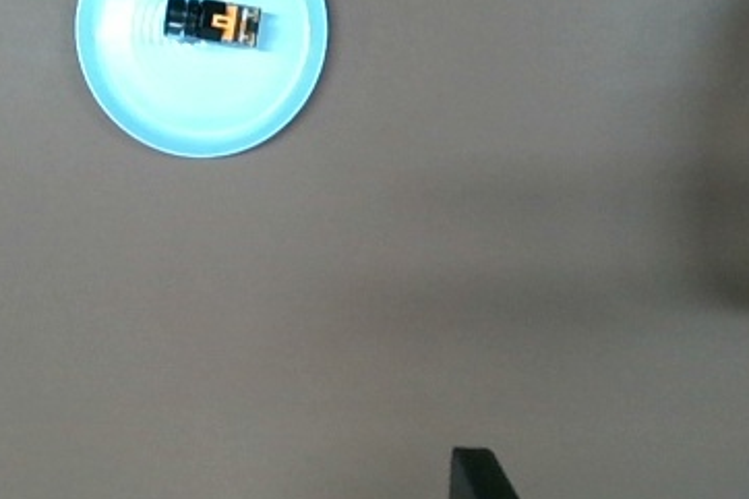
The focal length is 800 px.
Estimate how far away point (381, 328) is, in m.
0.627
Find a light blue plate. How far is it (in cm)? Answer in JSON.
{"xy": [191, 98], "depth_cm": 60.4}
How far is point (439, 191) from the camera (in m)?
0.611
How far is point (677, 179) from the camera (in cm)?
60.1
